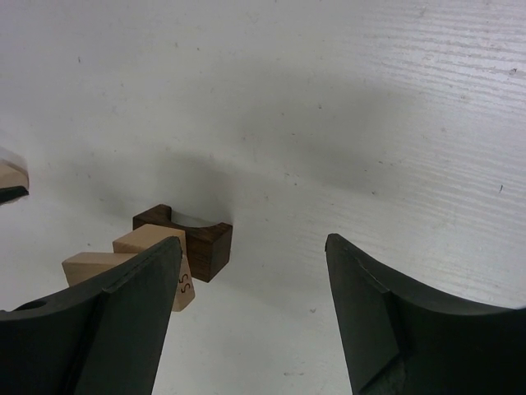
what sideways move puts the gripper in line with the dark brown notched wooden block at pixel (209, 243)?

2.8 centimeters to the left

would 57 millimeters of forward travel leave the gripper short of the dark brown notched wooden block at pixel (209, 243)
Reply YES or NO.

NO

